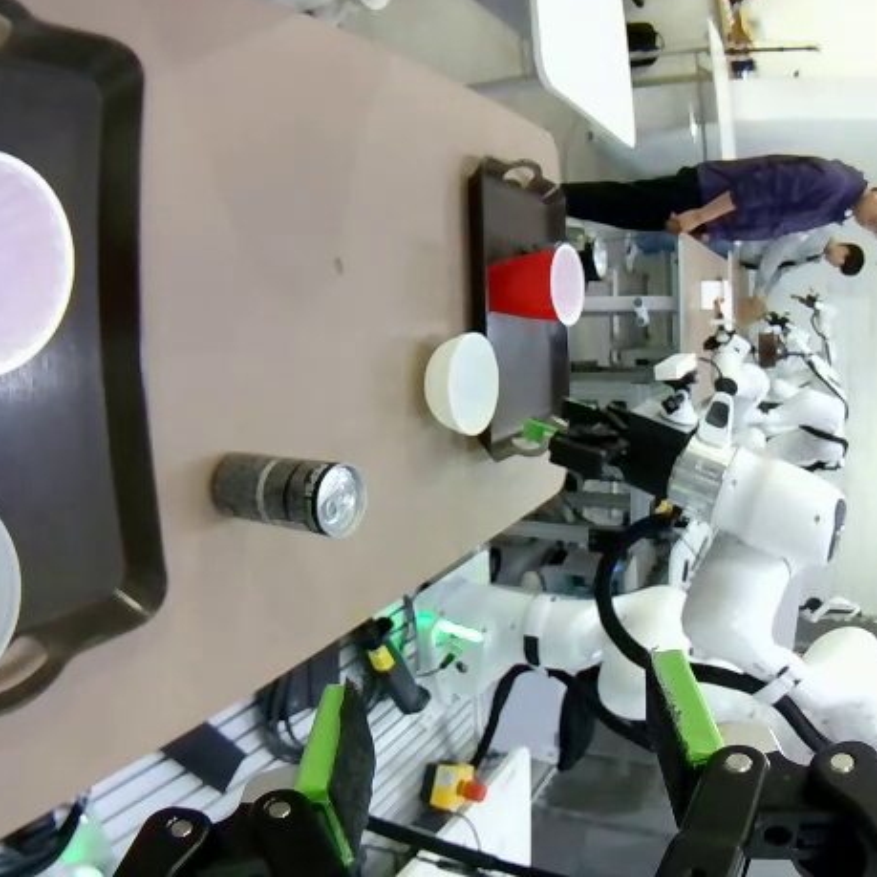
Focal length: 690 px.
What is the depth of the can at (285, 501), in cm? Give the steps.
Physical size ≈ 5.3 cm
Endpoints: (281, 527), (293, 459)
Size in the image = √((293 − 281)² + (527 − 459)²) = 69 px
Depth = focal length × physical size / size in the image = 690 × 5.3 / 69 = 53.0 cm
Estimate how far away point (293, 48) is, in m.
0.584
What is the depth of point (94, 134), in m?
0.400
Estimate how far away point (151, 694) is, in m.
0.502
